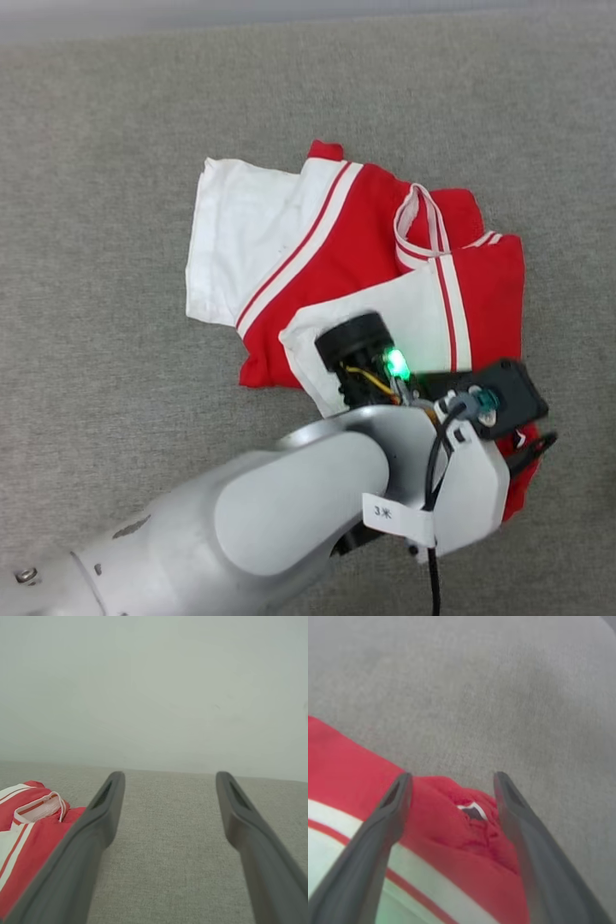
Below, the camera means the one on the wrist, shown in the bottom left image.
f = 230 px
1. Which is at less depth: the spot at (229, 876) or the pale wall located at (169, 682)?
The spot at (229, 876).
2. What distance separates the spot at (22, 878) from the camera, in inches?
7.0in.
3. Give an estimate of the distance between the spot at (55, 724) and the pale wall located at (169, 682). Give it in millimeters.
301mm.
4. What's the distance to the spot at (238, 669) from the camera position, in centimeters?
48.2cm.
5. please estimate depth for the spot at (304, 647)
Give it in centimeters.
44.6cm.
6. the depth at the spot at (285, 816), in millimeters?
320mm.
